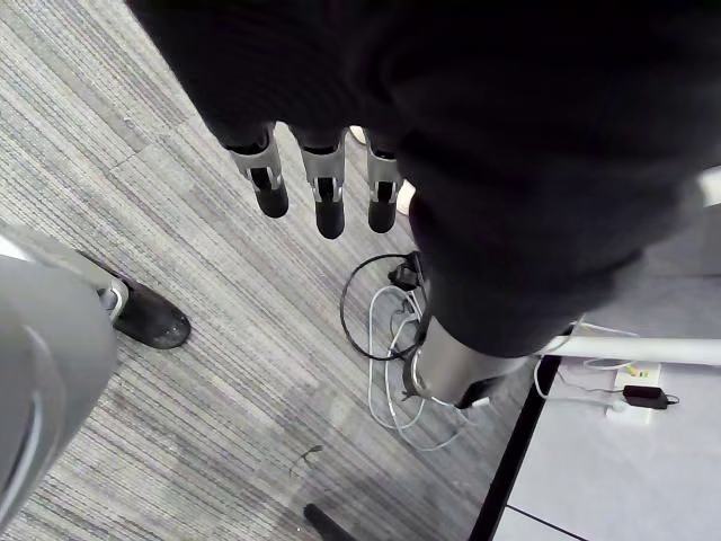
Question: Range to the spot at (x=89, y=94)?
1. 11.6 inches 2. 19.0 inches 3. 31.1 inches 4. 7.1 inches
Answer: 2. 19.0 inches

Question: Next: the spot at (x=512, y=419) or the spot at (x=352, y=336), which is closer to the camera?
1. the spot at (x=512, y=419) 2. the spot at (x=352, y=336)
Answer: 2. the spot at (x=352, y=336)

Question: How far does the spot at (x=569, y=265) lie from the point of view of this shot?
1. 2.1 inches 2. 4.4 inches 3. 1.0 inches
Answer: 1. 2.1 inches

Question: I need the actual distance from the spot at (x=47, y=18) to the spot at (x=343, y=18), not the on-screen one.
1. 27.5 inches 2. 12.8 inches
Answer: 1. 27.5 inches

